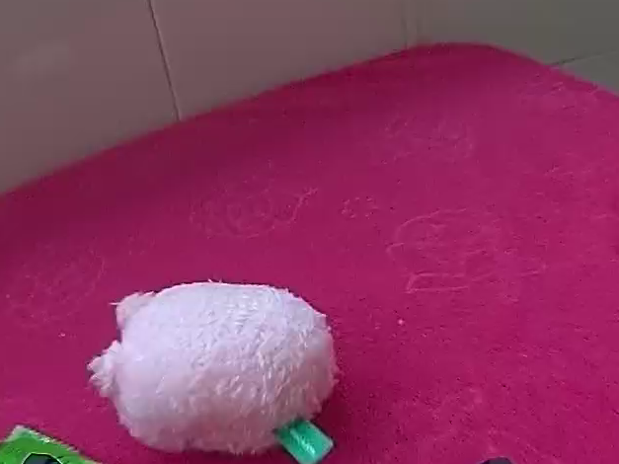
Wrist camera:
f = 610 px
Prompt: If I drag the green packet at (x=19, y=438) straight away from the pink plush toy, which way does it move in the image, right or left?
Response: Left

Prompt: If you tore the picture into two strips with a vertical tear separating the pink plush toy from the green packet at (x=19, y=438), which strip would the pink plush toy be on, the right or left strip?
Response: Right

